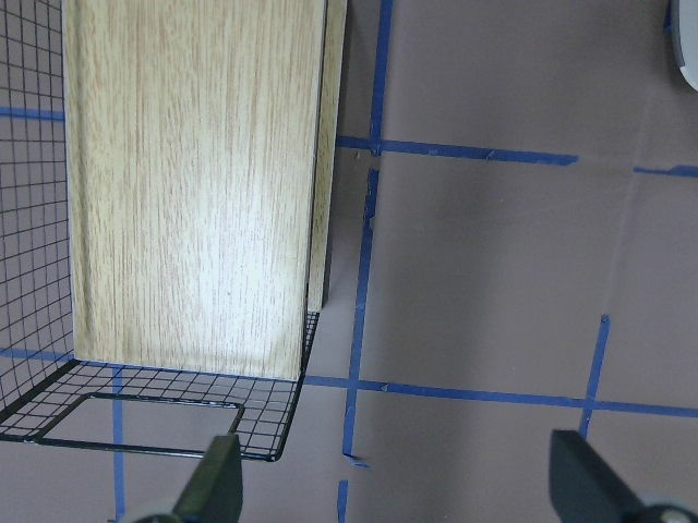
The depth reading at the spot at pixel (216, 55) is 29.4 cm.
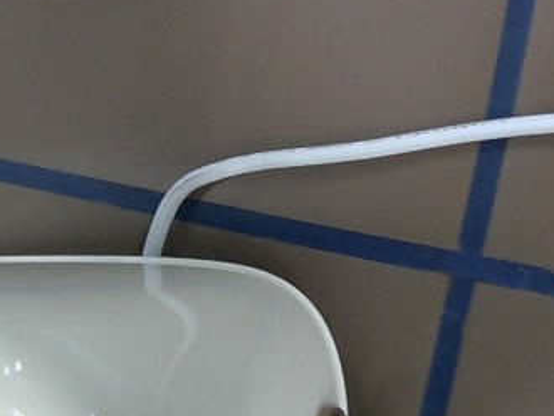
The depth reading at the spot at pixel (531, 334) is 30.1 cm.
